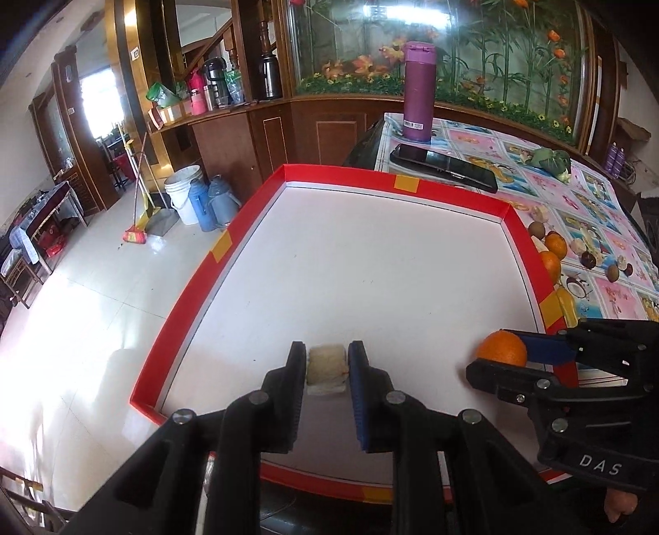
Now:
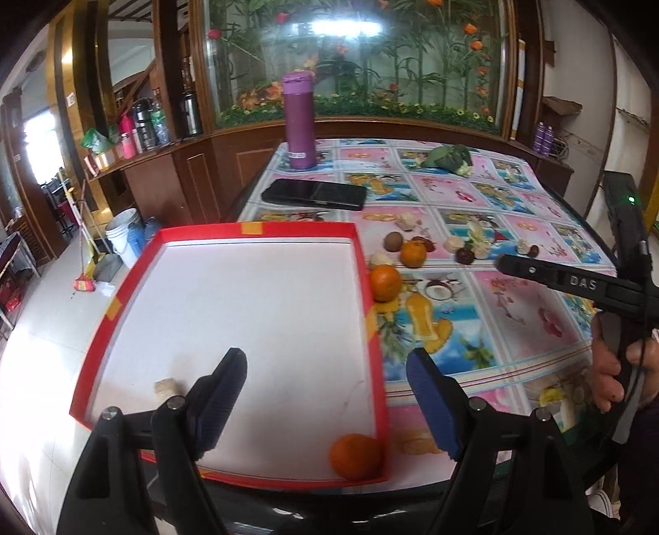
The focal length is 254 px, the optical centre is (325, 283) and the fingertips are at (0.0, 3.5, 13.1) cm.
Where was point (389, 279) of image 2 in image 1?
[554, 267]
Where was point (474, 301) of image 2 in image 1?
[599, 304]
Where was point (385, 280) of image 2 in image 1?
[551, 267]
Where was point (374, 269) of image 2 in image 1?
[540, 254]
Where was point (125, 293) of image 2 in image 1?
[237, 231]
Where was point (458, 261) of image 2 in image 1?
[582, 264]
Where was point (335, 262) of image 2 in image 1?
[491, 239]
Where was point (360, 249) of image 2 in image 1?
[523, 231]
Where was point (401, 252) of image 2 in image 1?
[546, 243]
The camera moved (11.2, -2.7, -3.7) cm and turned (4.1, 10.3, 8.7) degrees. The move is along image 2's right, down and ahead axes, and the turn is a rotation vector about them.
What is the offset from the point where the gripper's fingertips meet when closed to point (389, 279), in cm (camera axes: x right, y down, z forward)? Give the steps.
Match in image 1: (554, 267)
Lens distortion: too large to triangulate
Depth by eye: about 23.1 cm
Right of the camera = (x - centre x) * depth / focal length = (389 - 325) * 23.1 / 254 = 5.8 cm
Down from the camera = (y - centre y) * depth / focal length = (279 - 283) * 23.1 / 254 = -0.4 cm
Offset = (right, down, depth) - fingertips = (5.8, -0.4, 23.1) - (0.0, 3.5, 13.1) = (5.8, -3.9, 10.0) cm
Would the fingertips close on that exact spot? no
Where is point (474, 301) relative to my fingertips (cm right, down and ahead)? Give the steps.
Match in image 1: (599, 304)
Lens distortion: too large to triangulate
Depth by eye: about 24.1 cm
Right of the camera: about 16.2 cm
Down from the camera: about 1.9 cm
Offset = (right, down, depth) - fingertips = (16.2, 1.9, 24.1) - (0.0, 3.5, 13.1) = (16.2, -1.6, 11.0) cm
Would the fingertips close on that exact spot? no
